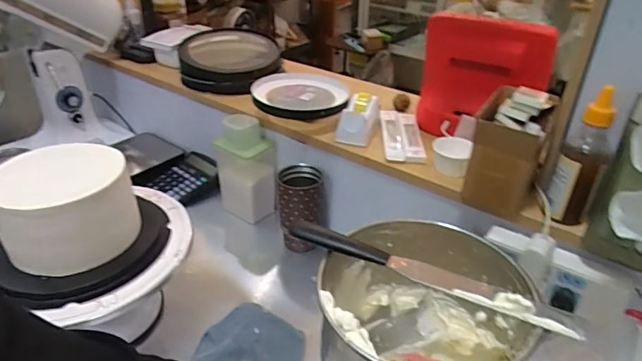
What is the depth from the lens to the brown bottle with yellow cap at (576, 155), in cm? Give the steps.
Opposite edges: (613, 86), (555, 221)
Physical size across the line of sight: about 18.1 cm
Apparent size = sqrt((613 - 555)^2 + (221 - 86)^2) = 147 px
Focal length: about 450 px
Depth = focal length * physical size / apparent size = 450 * 18.1 / 147 = 55.4 cm
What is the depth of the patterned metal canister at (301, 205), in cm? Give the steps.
Opposite edges: (302, 163), (301, 252)
Physical size across the line of sight: about 16.2 cm
Apparent size = sqrt((302 - 301)^2 + (252 - 163)^2) = 89 px
Depth = focal length * physical size / apparent size = 450 * 16.2 / 89 = 81.9 cm
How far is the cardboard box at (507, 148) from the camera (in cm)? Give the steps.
Opposite edges: (516, 88), (482, 210)
Physical size across the line of sight: about 17.5 cm
Apparent size = sqrt((516 - 482)^2 + (210 - 88)^2) = 127 px
Depth = focal length * physical size / apparent size = 450 * 17.5 / 127 = 62.0 cm
